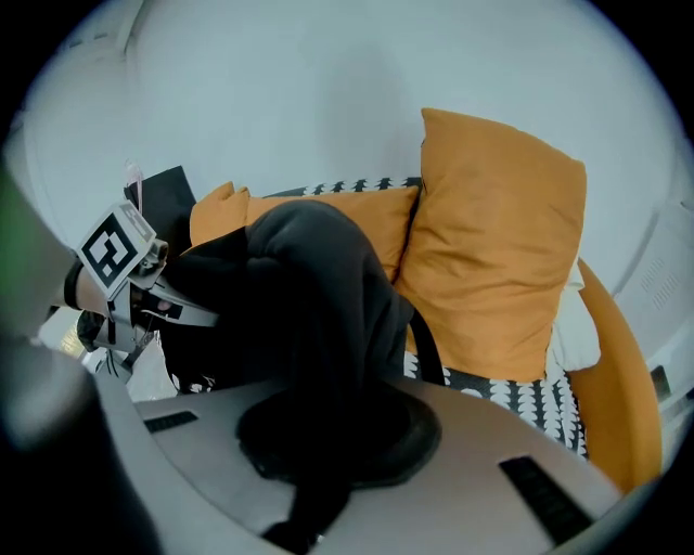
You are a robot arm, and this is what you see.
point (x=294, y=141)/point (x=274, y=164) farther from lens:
point (x=274, y=164)
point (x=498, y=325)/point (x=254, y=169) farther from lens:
point (x=254, y=169)
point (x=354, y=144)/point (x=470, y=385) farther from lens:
point (x=354, y=144)
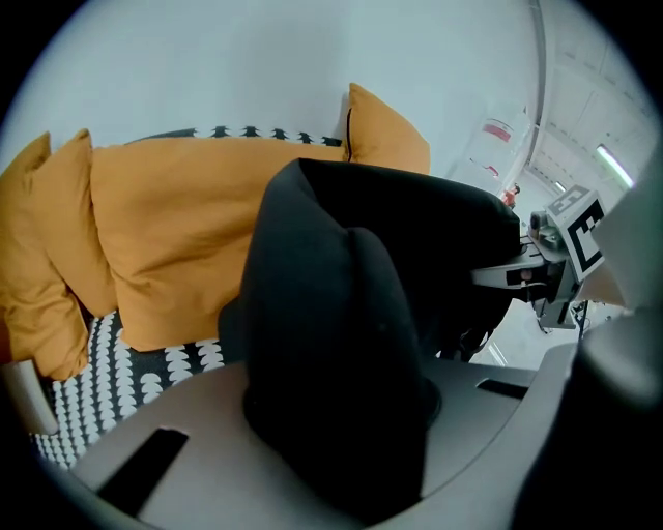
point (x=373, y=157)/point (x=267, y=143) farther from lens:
point (x=373, y=157)
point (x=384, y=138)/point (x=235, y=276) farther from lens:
point (x=384, y=138)
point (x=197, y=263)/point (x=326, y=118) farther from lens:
point (x=326, y=118)
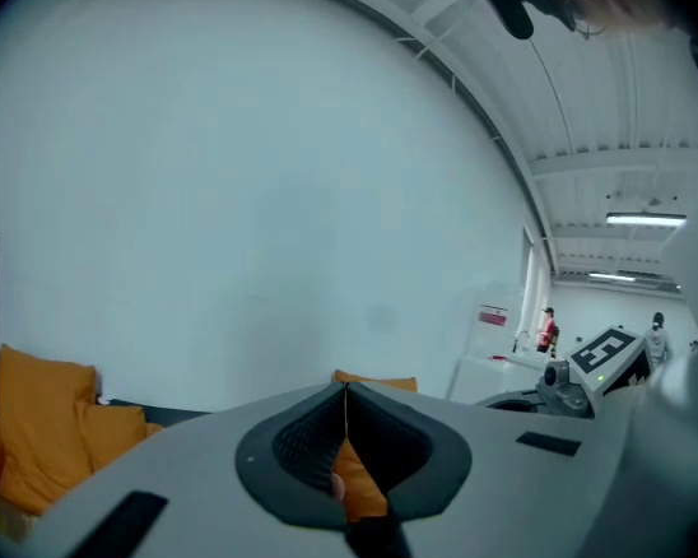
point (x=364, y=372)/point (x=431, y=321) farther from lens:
point (x=431, y=321)
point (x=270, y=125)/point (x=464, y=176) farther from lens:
point (x=464, y=176)
